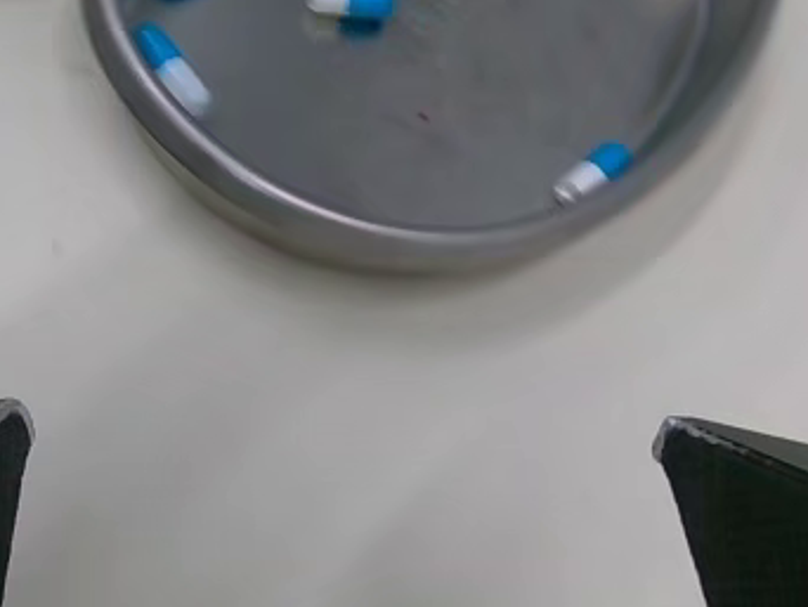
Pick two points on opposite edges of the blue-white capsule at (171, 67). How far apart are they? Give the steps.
Real span: about 2.1 cm
Opposite edges: (141, 26), (204, 112)
Apparent span = sqrt((204 - 141)^2 + (112 - 26)^2) = 107 px
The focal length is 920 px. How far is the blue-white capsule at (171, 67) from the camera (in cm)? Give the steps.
Distance from the camera = focal length * real span / apparent span = 920 * 2.1 / 107 = 18.1 cm
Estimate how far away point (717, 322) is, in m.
0.187
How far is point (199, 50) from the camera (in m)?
0.180
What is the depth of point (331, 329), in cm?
16.9
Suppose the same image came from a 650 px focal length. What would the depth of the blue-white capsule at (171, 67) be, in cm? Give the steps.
Distance from the camera = focal length * real span / apparent span = 650 * 2.1 / 107 = 12.8 cm
